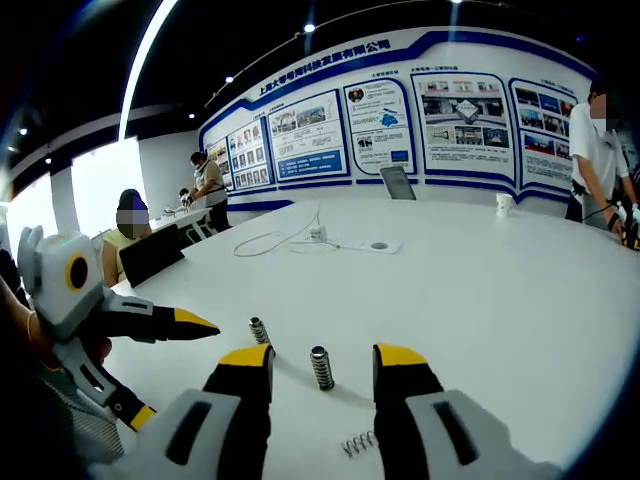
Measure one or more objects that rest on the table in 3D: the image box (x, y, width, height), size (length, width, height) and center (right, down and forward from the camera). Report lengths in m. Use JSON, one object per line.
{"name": "silver coil spring", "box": [310, 346, 25, 45], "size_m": [0.015, 0.009, 0.057], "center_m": [0.003, 0.119, 0.163]}

